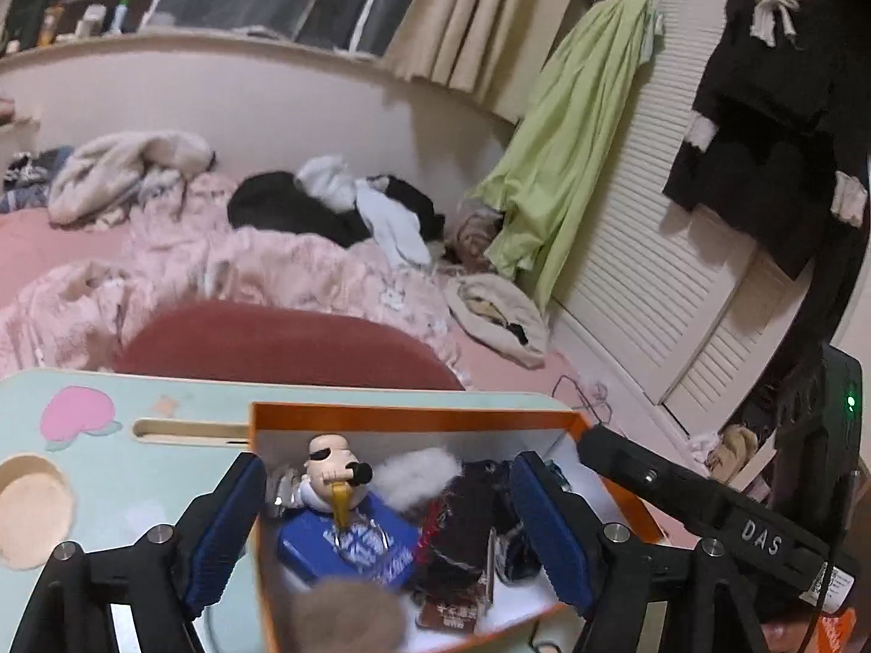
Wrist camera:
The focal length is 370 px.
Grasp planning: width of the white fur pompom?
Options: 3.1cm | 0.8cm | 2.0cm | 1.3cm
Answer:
3.1cm
